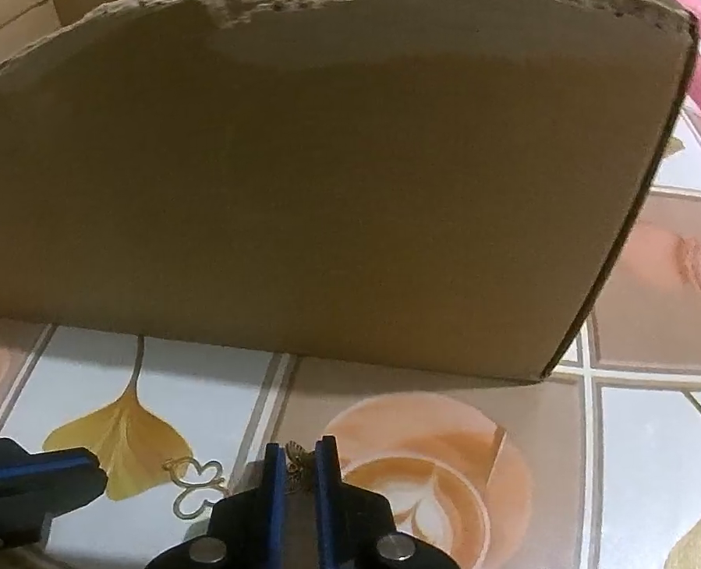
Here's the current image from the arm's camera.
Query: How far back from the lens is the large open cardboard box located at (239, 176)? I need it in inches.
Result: Estimated at 3.7 in.
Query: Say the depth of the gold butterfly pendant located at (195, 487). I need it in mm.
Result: 119 mm.
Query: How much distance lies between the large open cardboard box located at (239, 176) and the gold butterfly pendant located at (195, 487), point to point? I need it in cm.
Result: Roughly 8.5 cm.
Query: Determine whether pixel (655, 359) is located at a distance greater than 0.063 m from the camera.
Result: yes
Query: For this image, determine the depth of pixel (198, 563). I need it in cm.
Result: I'd estimate 6.8 cm.
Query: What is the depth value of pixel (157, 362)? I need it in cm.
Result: About 14.8 cm.
